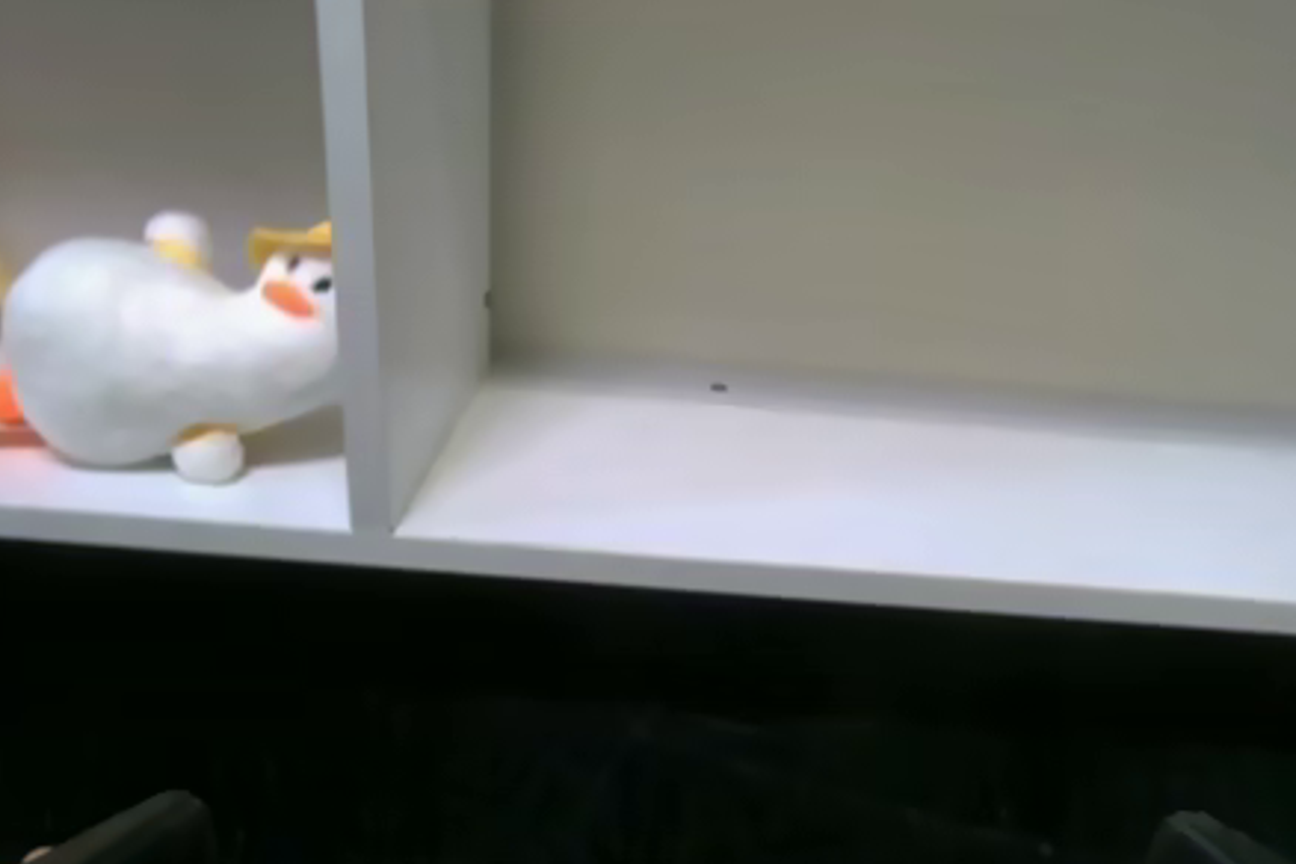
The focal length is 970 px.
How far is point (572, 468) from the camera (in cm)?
39.8
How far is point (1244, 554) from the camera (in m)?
0.380
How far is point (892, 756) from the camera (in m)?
0.401
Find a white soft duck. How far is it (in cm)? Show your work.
Position in the image: (164, 362)
Edge pixels: (86, 462), (100, 240)
Size in the image = √((100 − 86)² + (462 − 240)²) = 222 px
Real size ≈ 8.3 cm
Distance = focal length × real size / size in the image = 970 × 8.3 / 222 = 36.3 cm
